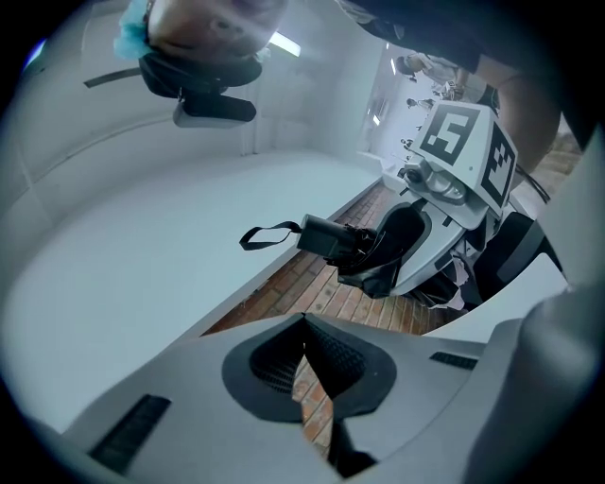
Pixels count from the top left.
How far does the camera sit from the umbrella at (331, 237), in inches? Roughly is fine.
5 inches

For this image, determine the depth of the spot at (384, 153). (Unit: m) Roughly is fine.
3.47 meters

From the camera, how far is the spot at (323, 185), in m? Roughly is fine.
1.18 meters

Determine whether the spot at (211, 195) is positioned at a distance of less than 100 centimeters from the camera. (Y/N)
Y

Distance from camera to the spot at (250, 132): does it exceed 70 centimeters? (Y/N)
Y

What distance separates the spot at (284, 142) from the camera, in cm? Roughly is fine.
218 centimeters

